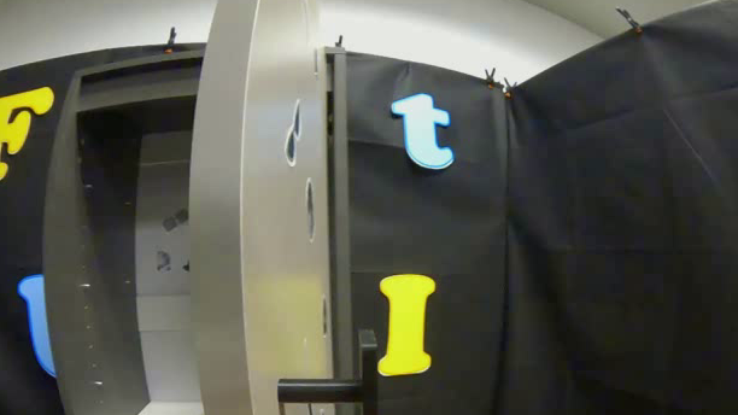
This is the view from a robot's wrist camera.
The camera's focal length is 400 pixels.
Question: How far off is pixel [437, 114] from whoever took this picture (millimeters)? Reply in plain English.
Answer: Relative to the camera, pixel [437, 114] sits at a depth of 1072 millimeters.

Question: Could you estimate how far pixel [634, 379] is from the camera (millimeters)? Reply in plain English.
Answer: The distance from the camera to pixel [634, 379] is 606 millimeters.

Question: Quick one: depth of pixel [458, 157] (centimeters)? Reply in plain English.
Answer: The z-distance from the camera to pixel [458, 157] is 106.8 centimeters.

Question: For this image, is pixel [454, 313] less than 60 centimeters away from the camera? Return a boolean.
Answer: False

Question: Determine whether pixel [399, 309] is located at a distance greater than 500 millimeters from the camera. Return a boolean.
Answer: True

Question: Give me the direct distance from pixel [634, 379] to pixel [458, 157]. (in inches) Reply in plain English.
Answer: A string stretched from pixel [634, 379] to pixel [458, 157] would measure 30.7 inches.

